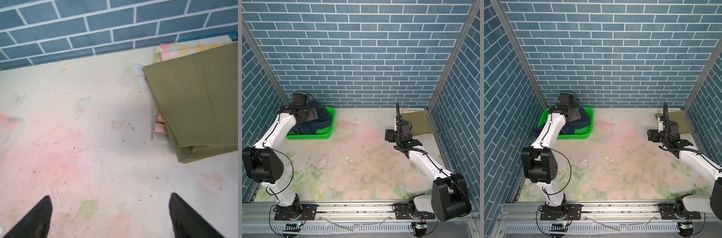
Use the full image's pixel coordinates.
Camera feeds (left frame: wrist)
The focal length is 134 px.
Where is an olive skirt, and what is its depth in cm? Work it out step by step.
Position in the image: (223, 98)
Edges: (207, 50), (234, 151)
Span in pixels = √((234 - 207)² + (151 - 50)²) = 105 px
Real span ≈ 18.8 cm
Depth = focal length · real span / span in pixels = 134 · 18.8 / 105 = 24.0 cm
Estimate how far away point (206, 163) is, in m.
0.245
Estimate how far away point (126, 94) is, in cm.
33.0
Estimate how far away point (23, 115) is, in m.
0.350
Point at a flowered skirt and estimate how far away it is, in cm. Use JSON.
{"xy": [174, 51], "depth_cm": 30.7}
